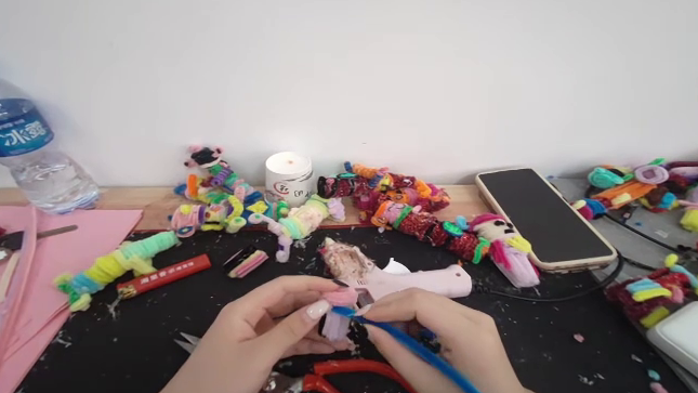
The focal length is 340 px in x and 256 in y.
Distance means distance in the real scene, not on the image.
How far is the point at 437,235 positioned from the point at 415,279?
66mm

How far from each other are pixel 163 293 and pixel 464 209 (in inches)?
13.60

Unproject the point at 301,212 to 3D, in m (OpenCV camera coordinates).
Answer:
(-0.050, 0.019, 0.376)

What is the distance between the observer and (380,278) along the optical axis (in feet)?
1.076

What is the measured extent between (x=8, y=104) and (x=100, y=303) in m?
0.246

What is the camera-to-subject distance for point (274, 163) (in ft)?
1.251

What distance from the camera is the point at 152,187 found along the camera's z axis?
440 mm

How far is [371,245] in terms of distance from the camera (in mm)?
383

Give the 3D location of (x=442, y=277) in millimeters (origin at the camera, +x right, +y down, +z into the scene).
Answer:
(85, 94, 334)

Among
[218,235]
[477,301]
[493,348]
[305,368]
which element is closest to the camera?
[493,348]

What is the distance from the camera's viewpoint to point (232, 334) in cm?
24.9

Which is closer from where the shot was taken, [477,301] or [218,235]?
[477,301]

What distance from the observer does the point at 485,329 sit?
226mm

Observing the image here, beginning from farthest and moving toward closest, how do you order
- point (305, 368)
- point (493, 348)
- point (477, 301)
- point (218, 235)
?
point (218, 235)
point (477, 301)
point (305, 368)
point (493, 348)

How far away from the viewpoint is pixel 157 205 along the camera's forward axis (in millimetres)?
425

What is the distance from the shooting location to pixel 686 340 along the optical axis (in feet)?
0.975

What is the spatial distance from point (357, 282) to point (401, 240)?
0.094 meters

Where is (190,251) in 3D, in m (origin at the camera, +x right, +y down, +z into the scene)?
(-0.161, 0.071, 0.370)

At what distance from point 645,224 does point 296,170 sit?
41.6 centimetres

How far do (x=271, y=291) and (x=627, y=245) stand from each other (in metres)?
0.385

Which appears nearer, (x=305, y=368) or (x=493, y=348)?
(x=493, y=348)

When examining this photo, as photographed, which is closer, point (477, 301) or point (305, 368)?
point (305, 368)

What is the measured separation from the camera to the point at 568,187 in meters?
0.464
